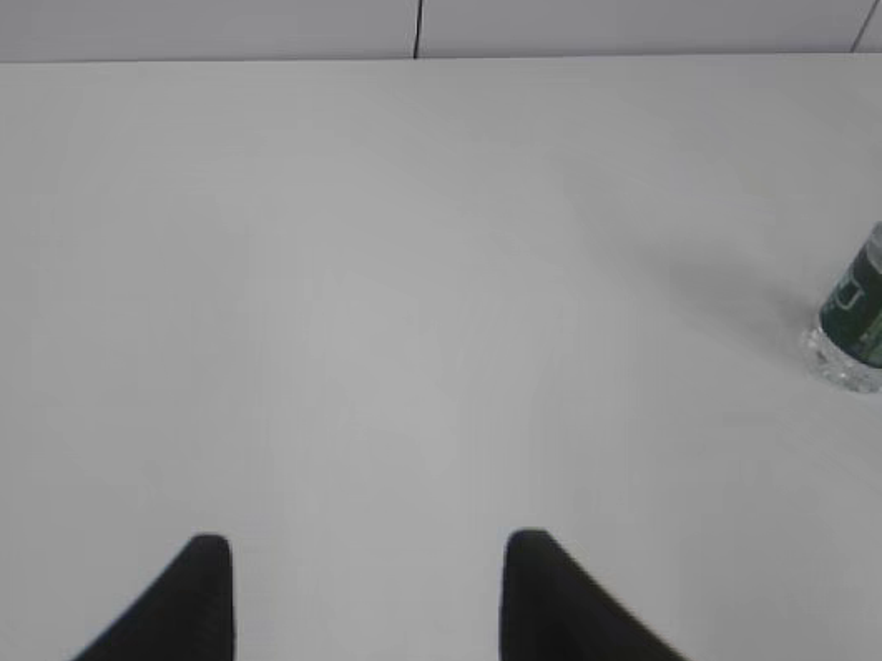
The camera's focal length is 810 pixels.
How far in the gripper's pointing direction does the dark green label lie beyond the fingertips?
32.1cm.

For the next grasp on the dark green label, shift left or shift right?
Right.

